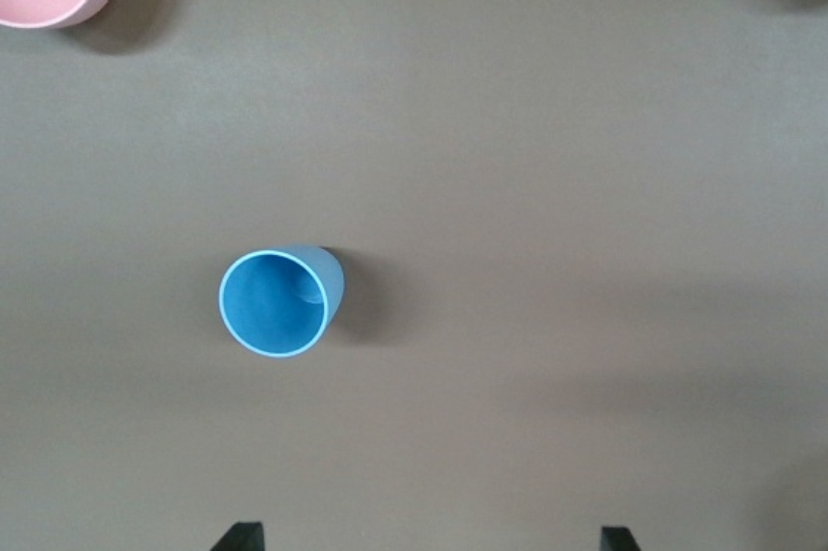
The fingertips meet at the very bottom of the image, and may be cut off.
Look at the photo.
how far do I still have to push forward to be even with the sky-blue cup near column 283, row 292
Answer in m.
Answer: 0.336
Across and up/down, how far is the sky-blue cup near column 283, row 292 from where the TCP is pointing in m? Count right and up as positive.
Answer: (-0.151, +0.056)
